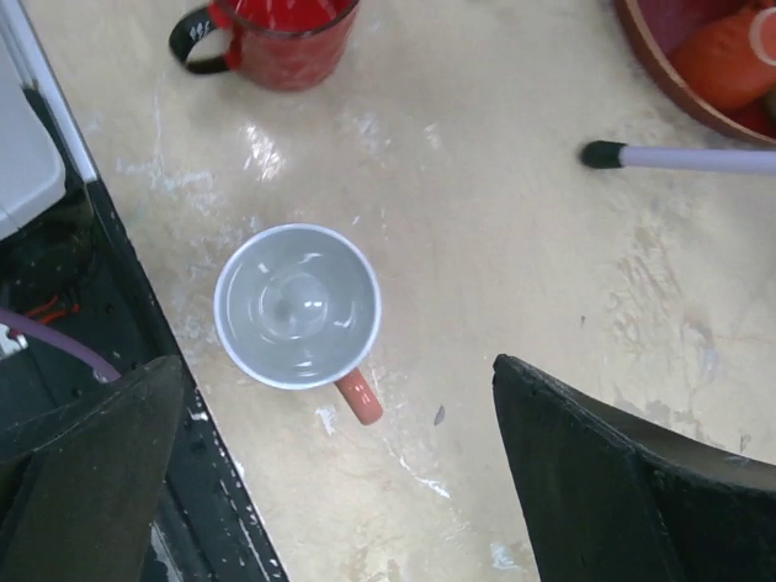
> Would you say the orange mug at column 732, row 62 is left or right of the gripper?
right
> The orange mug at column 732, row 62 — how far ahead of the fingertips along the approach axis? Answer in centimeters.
27.1 centimeters
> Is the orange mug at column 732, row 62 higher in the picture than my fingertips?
yes
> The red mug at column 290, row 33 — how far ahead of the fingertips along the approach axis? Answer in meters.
0.209 meters
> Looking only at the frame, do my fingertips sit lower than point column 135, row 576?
no
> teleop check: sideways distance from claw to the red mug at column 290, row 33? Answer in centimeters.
left: 2.4 centimeters
